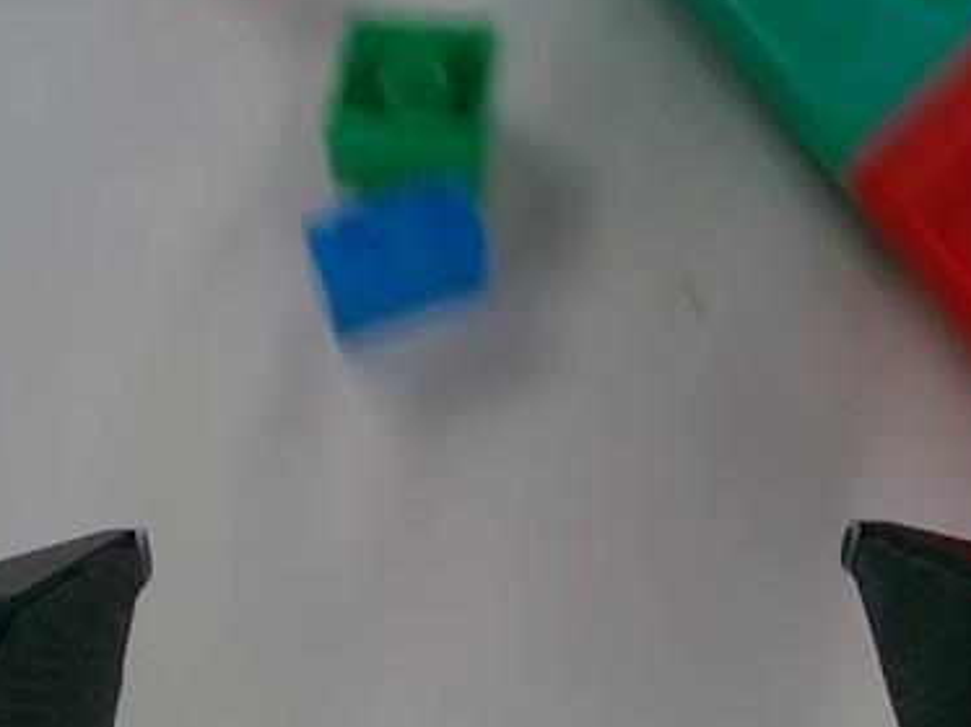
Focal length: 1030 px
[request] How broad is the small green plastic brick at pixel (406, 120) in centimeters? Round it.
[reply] 3 cm
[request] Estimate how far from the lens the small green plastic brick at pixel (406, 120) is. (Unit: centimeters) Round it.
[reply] 21 cm
